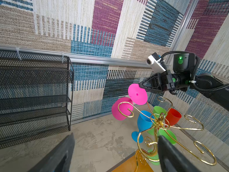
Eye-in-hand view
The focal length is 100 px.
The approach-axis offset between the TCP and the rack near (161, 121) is 6 in.
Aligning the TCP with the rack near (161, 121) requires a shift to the right.
